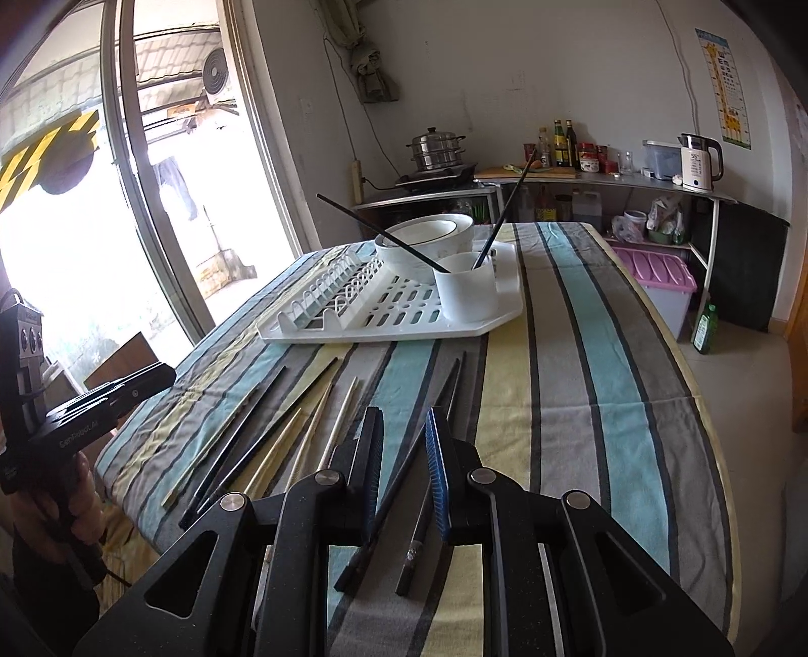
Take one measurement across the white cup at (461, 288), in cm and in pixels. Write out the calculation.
Physical size ~ 6.4 cm
Opposite edges: (438, 292), (495, 283)
Size in the image = sqrt((495 - 438)**2 + (292 - 283)**2) = 58 px
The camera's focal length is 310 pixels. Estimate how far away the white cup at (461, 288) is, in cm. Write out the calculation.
Depth = focal length * physical size / size in the image = 310 * 6.4 / 58 = 34.2 cm
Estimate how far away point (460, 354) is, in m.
0.320
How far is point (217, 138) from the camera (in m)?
2.150
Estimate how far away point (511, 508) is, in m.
0.063
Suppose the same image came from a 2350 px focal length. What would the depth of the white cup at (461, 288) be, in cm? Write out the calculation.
Depth = focal length * physical size / size in the image = 2350 * 6.4 / 58 = 259.3 cm
